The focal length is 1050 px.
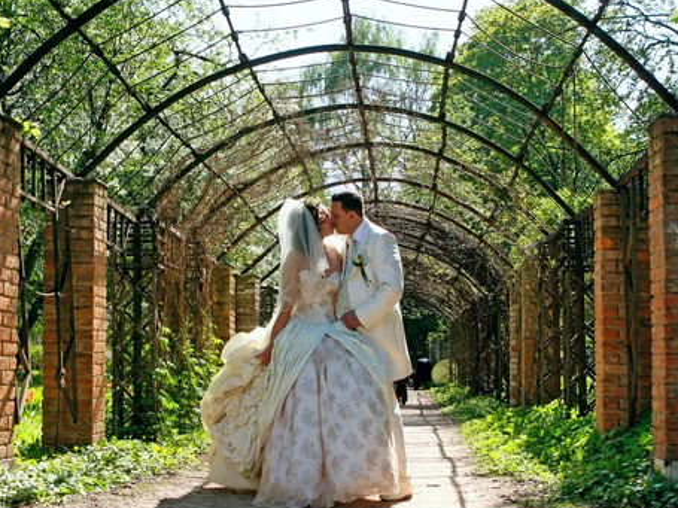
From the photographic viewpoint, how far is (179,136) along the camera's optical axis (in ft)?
38.2

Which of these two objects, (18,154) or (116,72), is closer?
(18,154)

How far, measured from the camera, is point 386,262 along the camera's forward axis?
24.6 feet

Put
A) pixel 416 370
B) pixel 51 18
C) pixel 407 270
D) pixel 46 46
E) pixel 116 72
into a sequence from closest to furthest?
pixel 46 46
pixel 116 72
pixel 51 18
pixel 407 270
pixel 416 370

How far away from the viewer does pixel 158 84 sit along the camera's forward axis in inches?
808

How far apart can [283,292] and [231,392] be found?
0.86 metres

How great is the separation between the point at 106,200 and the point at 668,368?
539cm

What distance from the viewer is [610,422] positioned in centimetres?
970

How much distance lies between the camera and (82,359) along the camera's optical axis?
9214mm

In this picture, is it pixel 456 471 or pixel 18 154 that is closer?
pixel 18 154

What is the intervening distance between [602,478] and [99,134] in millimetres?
14400

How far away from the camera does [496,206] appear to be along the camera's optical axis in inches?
605

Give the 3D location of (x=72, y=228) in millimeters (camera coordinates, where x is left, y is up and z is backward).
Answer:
(2378, 226, -9274)

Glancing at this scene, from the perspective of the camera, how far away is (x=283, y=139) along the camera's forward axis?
13.0m

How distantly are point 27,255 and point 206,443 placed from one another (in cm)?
1245

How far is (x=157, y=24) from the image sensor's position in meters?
18.5

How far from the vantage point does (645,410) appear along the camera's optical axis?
31.7ft

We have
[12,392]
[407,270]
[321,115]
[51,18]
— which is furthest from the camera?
[407,270]

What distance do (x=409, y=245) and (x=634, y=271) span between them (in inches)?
527

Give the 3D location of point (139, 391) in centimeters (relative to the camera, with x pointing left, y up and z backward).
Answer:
(220, -151, -1144)

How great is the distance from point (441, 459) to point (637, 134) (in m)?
13.7

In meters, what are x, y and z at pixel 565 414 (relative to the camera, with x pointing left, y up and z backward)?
(-2.70, -1.92, -12.48)

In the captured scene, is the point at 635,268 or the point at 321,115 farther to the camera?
the point at 321,115
